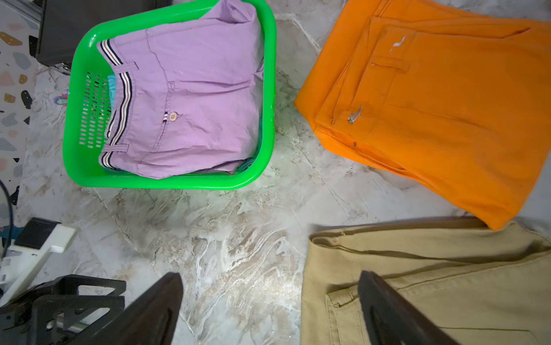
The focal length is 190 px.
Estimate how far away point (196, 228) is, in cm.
36.8
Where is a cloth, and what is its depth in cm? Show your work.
Position in the image: (423, 95)
Edges: (399, 174), (476, 14)
Apparent size = √((476 - 399)² + (174 - 14)²) = 178 px
Actual size ≈ 24.1 cm
Depth = focal length × actual size / apparent size = 190 × 24.1 / 178 = 25.7 cm
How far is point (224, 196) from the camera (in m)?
0.361
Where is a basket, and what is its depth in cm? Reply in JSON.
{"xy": [89, 108], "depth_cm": 34.5}
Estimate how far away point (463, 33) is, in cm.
27.0
